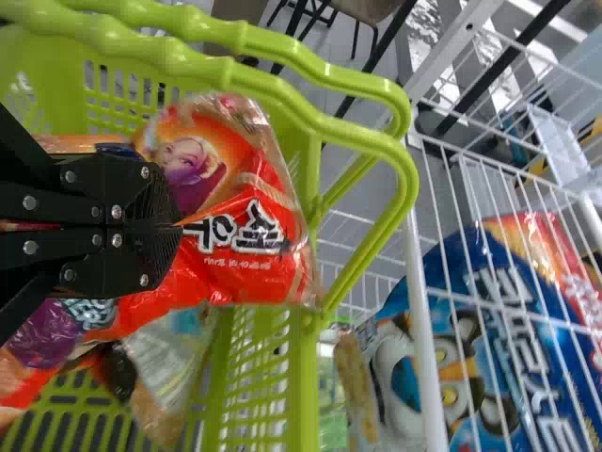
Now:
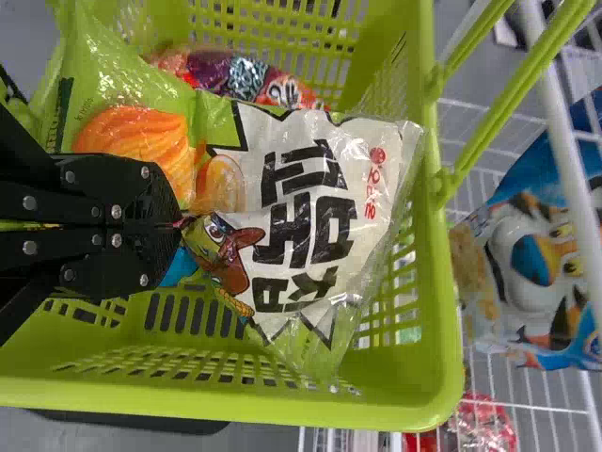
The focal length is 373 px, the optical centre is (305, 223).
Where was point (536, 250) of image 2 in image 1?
[412, 375]
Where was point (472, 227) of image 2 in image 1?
[360, 340]
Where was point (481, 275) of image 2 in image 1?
[364, 392]
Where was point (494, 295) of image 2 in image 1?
[375, 415]
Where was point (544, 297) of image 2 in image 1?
[417, 424]
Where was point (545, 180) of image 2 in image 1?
hidden
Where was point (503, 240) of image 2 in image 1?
[385, 359]
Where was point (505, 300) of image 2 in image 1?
[384, 423]
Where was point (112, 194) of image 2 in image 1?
on the gripper
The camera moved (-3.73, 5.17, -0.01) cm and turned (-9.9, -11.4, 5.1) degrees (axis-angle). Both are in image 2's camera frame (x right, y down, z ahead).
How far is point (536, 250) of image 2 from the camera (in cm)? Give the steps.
In image 1: (412, 375)
Lens distortion: small
Without the rotation = (412, 375) rotated by (9.9, 11.4, -5.1) degrees = (501, 300)
Disparity in y = 300 − 250 = 50 px
Pixels from centre = 300 − 223 = 77 px
Depth = (focal length × move down − pixels from centre × move ahead) ÷ disparity = (373 × 5.17 − 77 × (-0.01)) ÷ 50 = (1928.41 − (-0.77)) ÷ 50 = 1929.18 ÷ 50 = 38.6 cm
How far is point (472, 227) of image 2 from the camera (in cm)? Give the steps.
In image 1: (360, 340)
Lens distortion: small
Without the rotation = (360, 340) rotated by (9.9, 11.4, -5.1) degrees = (443, 268)
Disparity in y = 268 − 227 = 41 px
Pixels from centre = 268 − 223 = 45 px
Depth = (focal length × move down − pixels from centre × move ahead) ÷ disparity = (373 × 5.17 − 45 × (-0.01)) ÷ 41 = (1928.41 − (-0.45)) ÷ 41 = 1928.86 ÷ 41 = 47.0 cm
